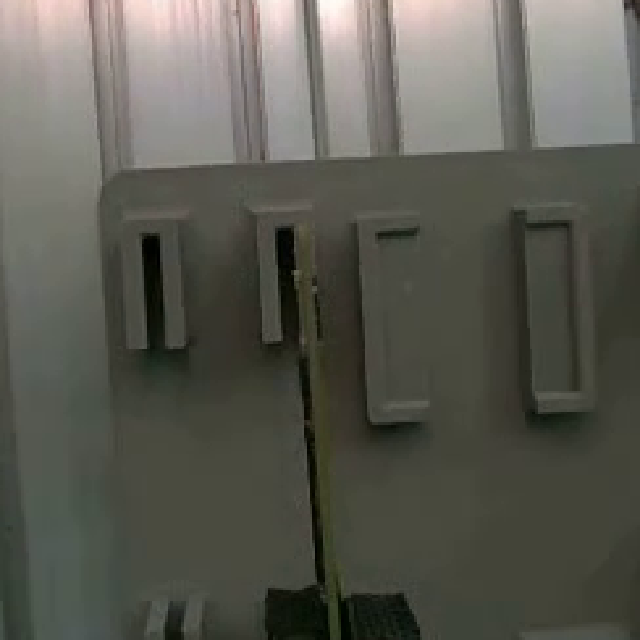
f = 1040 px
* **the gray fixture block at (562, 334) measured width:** 19 millimeters
